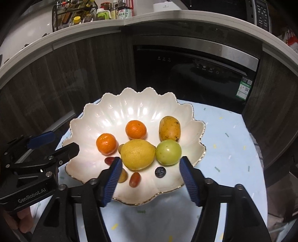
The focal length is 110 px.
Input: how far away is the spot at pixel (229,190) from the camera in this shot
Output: 6 cm
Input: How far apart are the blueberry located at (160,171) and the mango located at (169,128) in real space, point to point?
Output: 9 cm
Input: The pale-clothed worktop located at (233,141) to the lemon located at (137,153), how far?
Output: 25 cm
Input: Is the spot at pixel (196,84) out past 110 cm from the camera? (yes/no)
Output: no
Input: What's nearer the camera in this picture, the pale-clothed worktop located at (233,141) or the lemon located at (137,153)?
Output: the lemon
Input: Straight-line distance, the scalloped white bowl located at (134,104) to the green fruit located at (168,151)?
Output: 17 cm
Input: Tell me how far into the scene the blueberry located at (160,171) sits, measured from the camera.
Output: 19 cm
